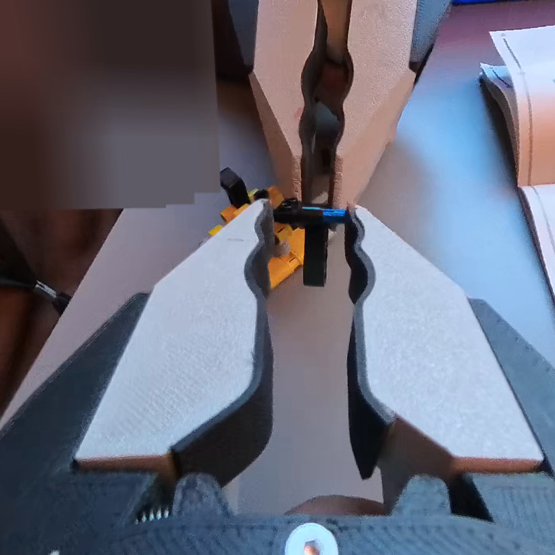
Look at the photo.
Depth of the yellow lego build @ (x=284, y=265) from the viewer, in cm?
=> It's roughly 22.0 cm from the lens.
Does point (x=405, y=204) appear closer to the camera than point (x=254, y=61) in this picture? Write 1 for yes and 0 for no.
=> 0
What's the camera's distance to point (x=546, y=124), in cm?
=> 20.5 cm or so.
Is point (x=237, y=225) nearer to the camera than point (x=211, y=426), or the other way round?
=> Going with point (x=211, y=426).
How far back from the lens is point (x=387, y=525), in cm?
=> The camera is 5.4 cm from point (x=387, y=525).
Depth reading at point (x=308, y=370), in cm?
=> About 19.2 cm.
Between the yellow lego build @ (x=284, y=265) and point (x=405, y=204), what's the distance, in cm?
=> roughly 7.6 cm
